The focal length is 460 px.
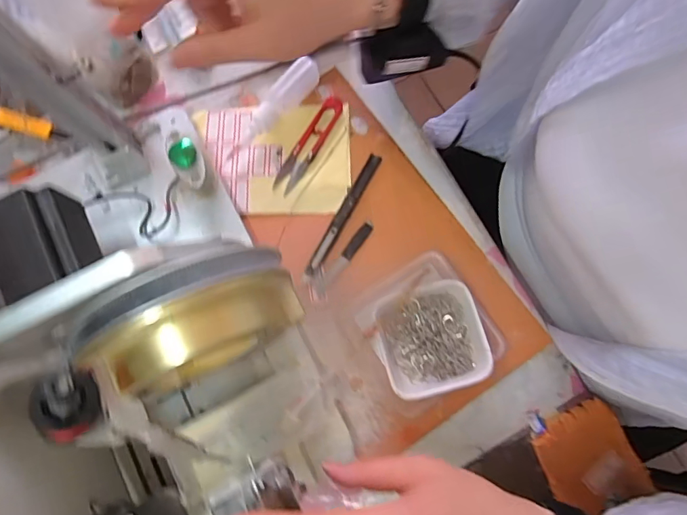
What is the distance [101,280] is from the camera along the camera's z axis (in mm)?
205

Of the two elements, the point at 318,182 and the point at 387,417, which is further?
the point at 318,182

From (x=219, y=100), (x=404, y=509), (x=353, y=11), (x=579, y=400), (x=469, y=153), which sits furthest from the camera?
(x=469, y=153)

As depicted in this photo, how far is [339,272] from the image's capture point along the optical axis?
411 mm

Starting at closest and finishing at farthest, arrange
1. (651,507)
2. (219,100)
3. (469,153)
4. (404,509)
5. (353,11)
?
(404,509) < (651,507) < (353,11) < (219,100) < (469,153)

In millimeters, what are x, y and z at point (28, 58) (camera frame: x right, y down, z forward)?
(-189, -119, 278)

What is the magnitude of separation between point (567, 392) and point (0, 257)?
0.437m

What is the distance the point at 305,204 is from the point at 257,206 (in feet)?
0.148

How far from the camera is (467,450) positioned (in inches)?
14.82

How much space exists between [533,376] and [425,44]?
11.20 inches

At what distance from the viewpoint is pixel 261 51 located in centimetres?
30.1

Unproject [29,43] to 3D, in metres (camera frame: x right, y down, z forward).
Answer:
(-0.194, -0.133, 0.287)

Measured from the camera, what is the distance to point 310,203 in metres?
0.421

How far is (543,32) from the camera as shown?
12.91 inches

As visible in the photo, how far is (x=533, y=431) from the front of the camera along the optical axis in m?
0.375

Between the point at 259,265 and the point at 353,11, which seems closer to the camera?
the point at 259,265

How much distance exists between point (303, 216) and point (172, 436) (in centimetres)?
23.7

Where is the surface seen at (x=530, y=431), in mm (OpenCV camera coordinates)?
(152, 141, 376)

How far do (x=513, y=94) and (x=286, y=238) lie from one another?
0.770 ft

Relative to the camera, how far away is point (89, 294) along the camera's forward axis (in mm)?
205

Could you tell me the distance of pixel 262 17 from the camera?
289 mm

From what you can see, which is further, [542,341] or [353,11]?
[542,341]

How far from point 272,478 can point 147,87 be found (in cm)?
39.0
